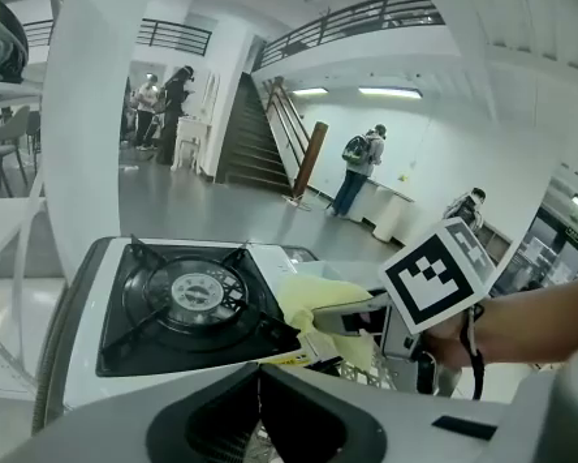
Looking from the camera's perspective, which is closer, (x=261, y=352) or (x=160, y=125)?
(x=261, y=352)

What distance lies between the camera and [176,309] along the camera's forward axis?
184mm

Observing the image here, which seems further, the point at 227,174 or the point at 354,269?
the point at 227,174

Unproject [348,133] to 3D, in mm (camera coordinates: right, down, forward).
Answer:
(1204, -1959, 3842)

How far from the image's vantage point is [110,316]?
13.8cm

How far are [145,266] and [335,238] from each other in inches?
89.44

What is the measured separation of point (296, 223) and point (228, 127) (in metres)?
1.49

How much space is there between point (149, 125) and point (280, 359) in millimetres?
3749

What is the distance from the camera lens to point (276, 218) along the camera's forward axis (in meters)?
2.26

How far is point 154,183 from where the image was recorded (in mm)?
2038

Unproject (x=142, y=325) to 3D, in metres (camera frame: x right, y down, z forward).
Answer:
(-0.143, 0.089, 0.144)

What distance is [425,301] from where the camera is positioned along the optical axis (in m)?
0.13

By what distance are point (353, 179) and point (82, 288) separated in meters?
3.35

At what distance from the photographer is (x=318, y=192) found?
14.228 feet

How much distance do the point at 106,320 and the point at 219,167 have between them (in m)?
2.66

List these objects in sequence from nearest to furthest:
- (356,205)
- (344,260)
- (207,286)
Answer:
(207,286), (344,260), (356,205)

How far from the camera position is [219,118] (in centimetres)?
230.6

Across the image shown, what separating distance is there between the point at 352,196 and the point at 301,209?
3.119 feet

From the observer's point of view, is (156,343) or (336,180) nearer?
(156,343)

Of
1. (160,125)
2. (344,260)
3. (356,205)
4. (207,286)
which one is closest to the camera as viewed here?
(207,286)

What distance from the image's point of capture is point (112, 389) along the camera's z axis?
0.09 m

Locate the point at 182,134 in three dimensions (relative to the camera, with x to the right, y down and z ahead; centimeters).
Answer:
(-146.4, -145.4, 250.4)

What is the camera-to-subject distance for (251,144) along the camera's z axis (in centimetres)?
340.6
